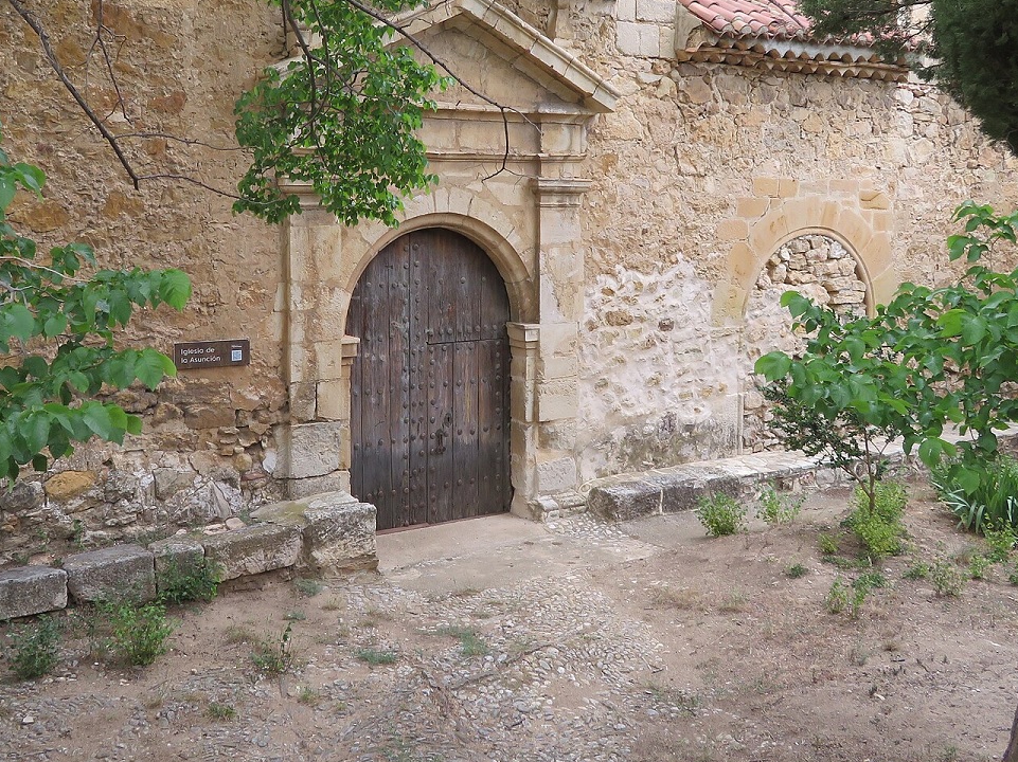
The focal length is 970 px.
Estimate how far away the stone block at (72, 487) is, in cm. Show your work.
Edges: (45, 492), (94, 474)
Real size ≈ 27.8 cm
Apparent size = sqrt((94 - 45)^2 + (492 - 474)^2) = 52 px
Depth = focal length * real size / apparent size = 970 * 27.8 / 52 = 518.6 cm
